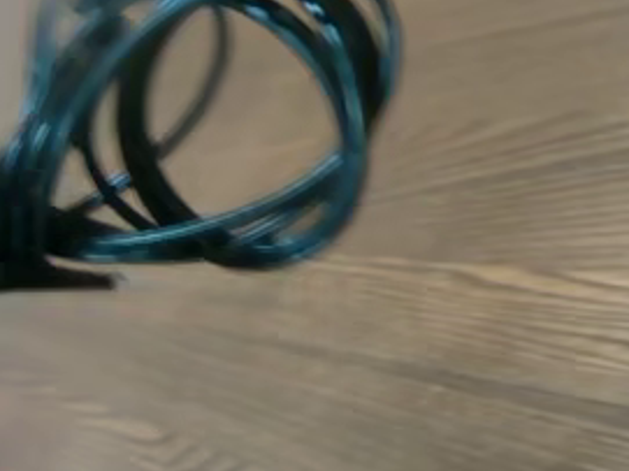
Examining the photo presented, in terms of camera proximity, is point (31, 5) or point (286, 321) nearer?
point (286, 321)

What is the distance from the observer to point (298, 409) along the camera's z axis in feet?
1.704

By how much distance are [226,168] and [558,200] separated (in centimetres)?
41.0

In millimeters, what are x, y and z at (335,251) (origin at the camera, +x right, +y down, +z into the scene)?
(18, 13, 586)

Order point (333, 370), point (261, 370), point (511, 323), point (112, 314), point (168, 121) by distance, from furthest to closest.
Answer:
point (168, 121)
point (112, 314)
point (261, 370)
point (333, 370)
point (511, 323)

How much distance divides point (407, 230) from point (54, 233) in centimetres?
34.3

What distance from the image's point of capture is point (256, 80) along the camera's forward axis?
2.777ft

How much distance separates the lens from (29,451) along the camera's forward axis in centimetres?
74.5

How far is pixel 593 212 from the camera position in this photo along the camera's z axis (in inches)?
17.07

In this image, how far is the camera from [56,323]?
2.805 feet

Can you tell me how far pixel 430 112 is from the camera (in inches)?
23.56

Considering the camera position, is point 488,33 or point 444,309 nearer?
point 444,309

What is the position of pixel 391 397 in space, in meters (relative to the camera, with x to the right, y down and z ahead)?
(0.049, 0.101, 0.465)

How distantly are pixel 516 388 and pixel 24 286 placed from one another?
274mm

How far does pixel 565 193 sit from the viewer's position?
456 mm

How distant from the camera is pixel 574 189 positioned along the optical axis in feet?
1.484

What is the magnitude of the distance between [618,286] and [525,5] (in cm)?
28.7

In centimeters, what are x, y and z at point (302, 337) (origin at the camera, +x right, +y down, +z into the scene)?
(-0.6, 7.5, 55.7)

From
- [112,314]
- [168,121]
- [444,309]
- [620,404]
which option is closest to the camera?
[620,404]

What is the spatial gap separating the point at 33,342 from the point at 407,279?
0.519 m

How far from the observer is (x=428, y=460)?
0.422 metres

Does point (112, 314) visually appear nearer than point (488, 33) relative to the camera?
No

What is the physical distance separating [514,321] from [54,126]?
29.7cm
